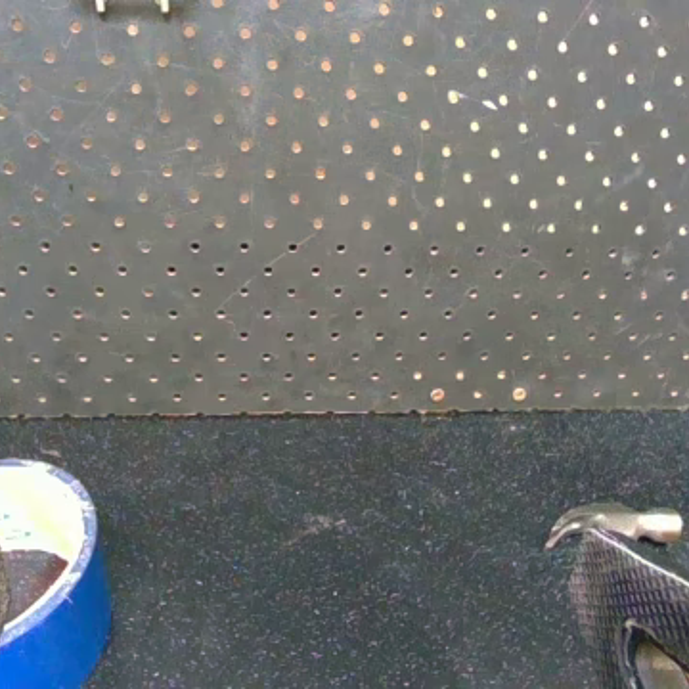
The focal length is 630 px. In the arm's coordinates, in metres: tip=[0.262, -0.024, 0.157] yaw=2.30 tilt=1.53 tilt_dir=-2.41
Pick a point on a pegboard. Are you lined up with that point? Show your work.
Pegboard: pixel (232, 207)
Going straight down, the gripper lands: below the image
Gap right in the image ≈ -0.035 m
Gap up in the image ≈ 0.240 m
Image right, in the arm's axes = (cos(yaw), sin(yaw)) = (cos(2.30), sin(2.30)) = (-0.666, 0.746)
Image up, in the arm's axes = (-sin(yaw), cos(yaw)) = (-0.746, -0.666)
Move = gap right * image right + gap up * image up = -0.035 * (-0.666, 0.746) + 0.240 * (-0.746, -0.666) = (-0.156, -0.186) m
Target = tip + move = (0.262, -0.024) + (-0.156, -0.186) = (0.106, -0.210) m
Distance to move = sqrt((-0.156)^2 + (-0.186)^2) = 0.243 m
Lined up (within 0.02 m)? 0.243 >= 0.02, so no
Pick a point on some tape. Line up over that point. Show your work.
Tape: pixel (16, 500)
Going straight down, the gripper lands: below the image
Gap right in the image ≈ -0.114 m
Gap up in the image ≈ 0.122 m
Image right, in the arm's axes = (cos(yaw), sin(yaw)) = (cos(2.30), sin(2.30)) = (-0.666, 0.746)
Image up, in the arm's axes = (-sin(yaw), cos(yaw)) = (-0.746, -0.666)
Move = gap right * image right + gap up * image up = -0.114 * (-0.666, 0.746) + 0.122 * (-0.746, -0.666) = (-0.015, -0.166) m
Target = tip + move = (0.262, -0.024) + (-0.015, -0.166) = (0.247, -0.190) m
Distance to move = sqrt((-0.015)^2 + (-0.166)^2) = 0.167 m
Already lined up (within 0.02 m)? 0.167 >= 0.02, so no
